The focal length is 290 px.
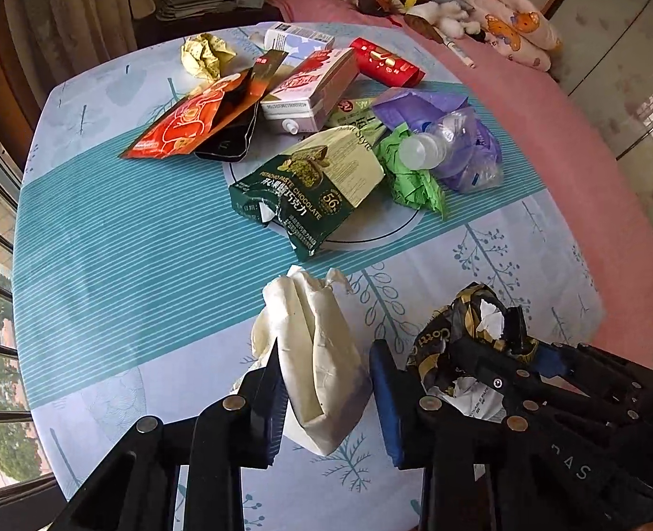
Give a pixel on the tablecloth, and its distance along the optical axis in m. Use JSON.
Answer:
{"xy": [125, 245], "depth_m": 0.192}

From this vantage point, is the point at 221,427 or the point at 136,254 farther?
the point at 136,254

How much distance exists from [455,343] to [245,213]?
0.521ft

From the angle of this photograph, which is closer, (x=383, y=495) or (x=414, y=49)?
(x=383, y=495)

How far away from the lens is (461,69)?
743 millimetres

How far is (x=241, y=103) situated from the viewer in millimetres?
224

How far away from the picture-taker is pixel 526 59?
108.6cm

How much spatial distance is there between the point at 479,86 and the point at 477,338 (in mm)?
929

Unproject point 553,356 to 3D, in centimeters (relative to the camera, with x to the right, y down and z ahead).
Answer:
(13.3, 5.2, 12.8)

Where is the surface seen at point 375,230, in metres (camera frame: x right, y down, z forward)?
(0.040, -0.029, 0.242)

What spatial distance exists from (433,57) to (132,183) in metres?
0.539

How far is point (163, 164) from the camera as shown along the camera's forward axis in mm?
225

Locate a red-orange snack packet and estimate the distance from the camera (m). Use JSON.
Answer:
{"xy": [193, 121], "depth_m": 0.202}

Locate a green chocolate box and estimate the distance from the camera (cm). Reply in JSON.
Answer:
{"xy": [312, 187], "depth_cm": 19.0}

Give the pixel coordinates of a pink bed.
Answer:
(580, 149)

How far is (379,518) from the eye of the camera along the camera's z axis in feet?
0.505

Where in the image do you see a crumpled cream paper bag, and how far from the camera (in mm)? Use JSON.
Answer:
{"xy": [317, 359], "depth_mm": 108}

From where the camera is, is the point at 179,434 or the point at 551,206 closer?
the point at 179,434

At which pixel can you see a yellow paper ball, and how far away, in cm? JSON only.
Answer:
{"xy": [204, 53], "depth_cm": 24.9}

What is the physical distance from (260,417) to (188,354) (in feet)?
0.422

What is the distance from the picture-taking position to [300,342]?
0.116 metres

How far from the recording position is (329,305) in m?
0.125

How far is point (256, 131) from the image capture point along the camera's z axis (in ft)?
0.827
